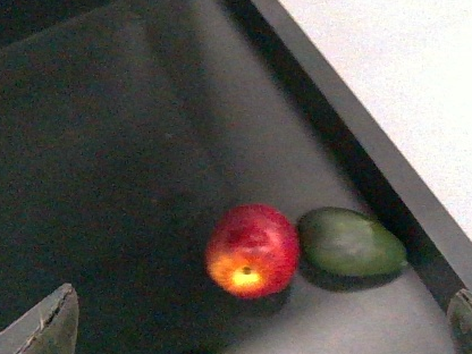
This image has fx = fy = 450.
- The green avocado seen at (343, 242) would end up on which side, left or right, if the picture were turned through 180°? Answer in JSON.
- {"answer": "left"}
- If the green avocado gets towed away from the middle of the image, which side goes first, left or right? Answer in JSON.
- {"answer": "right"}
